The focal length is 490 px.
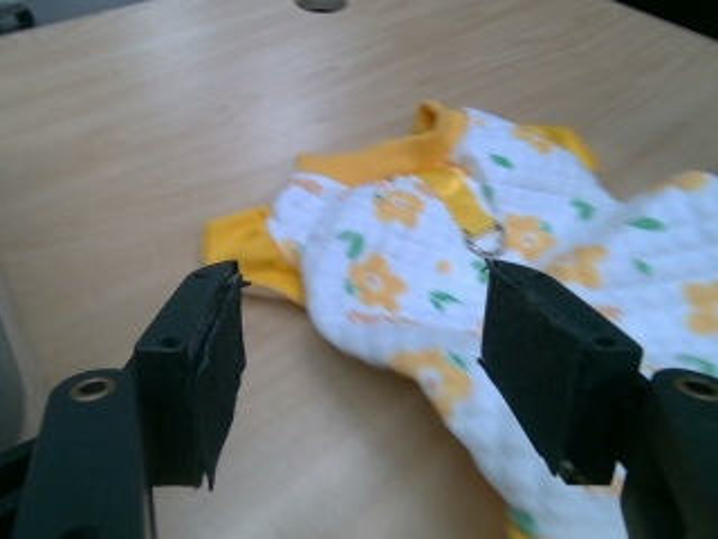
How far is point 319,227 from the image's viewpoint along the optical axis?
23.5 cm

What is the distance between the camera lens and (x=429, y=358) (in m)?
0.174

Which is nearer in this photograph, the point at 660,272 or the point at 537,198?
the point at 660,272

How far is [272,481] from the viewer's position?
0.582 ft

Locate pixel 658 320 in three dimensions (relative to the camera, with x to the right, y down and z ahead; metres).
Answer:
(0.121, 0.021, 0.209)

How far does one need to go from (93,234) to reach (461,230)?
0.623ft

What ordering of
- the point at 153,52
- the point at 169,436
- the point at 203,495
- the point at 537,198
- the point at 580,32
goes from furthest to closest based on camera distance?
the point at 580,32 → the point at 153,52 → the point at 537,198 → the point at 203,495 → the point at 169,436

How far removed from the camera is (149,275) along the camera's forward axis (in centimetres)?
22.9

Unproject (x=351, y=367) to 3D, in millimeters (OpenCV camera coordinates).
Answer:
(-4, 42, 212)

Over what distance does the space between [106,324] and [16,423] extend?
111 millimetres

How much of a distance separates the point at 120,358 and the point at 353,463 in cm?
10.7

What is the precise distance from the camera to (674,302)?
0.212 metres

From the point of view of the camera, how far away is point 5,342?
0.366 ft

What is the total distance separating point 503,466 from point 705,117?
1.144 feet

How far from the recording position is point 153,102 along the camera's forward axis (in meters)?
0.320

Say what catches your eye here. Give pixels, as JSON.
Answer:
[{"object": "small shiny metal ring", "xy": [485, 241]}]

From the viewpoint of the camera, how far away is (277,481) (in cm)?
17.8
